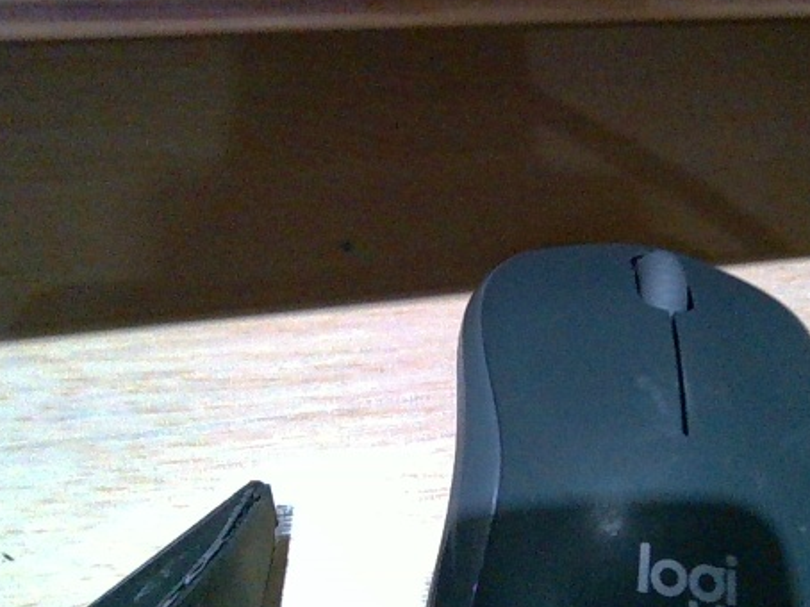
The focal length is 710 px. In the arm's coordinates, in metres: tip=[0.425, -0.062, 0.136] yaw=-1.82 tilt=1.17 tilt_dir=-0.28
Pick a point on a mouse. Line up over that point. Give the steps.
Mouse: pixel (643, 523)
Spot straight below the gripper: (555, 510)
Offset right in the picture ≈ 0.009 m
Offset up in the picture ≈ -0.006 m
Picture right, in the arm's axes = (cos(yaw), sin(yaw)) = (cos(-1.82), sin(-1.82)) = (-0.247, -0.969)
Picture up, in the arm's axes = (-sin(yaw), cos(yaw)) = (0.969, -0.247)
Move = offset right × picture right + offset up × picture up = 0.009 × (-0.247, -0.969) + (-0.006) × (0.969, -0.247) = (-0.008, -0.007) m
Target = tip + move = (0.425, -0.062) + (-0.008, -0.007) = (0.417, -0.069) m
Distance to move = √((-0.008)² + (-0.007)²) = 0.011 m
Lined up before moving (within 0.02 m)? 0.011 < 0.02, so yes
